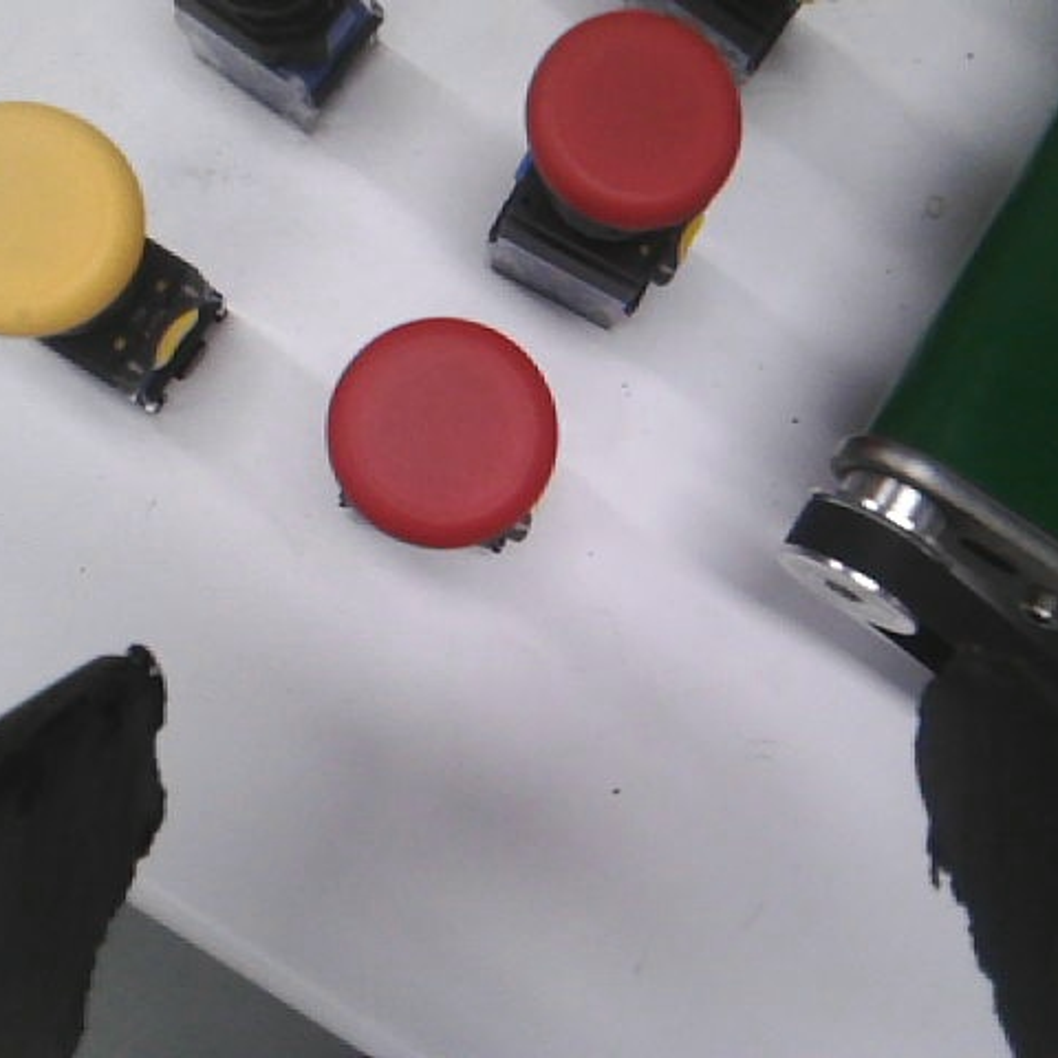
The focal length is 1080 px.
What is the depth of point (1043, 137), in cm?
21.0
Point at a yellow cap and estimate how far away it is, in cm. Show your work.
Position in the image: (18, 208)
Endpoints: (19, 102), (19, 333)
Apparent size = 333 − 102 = 231 px
Actual size ≈ 3.8 cm
Depth = focal length × actual size ÷ apparent size = 1080 × 3.8 ÷ 231 = 17.8 cm
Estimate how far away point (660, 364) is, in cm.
25.8
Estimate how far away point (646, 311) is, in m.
0.259
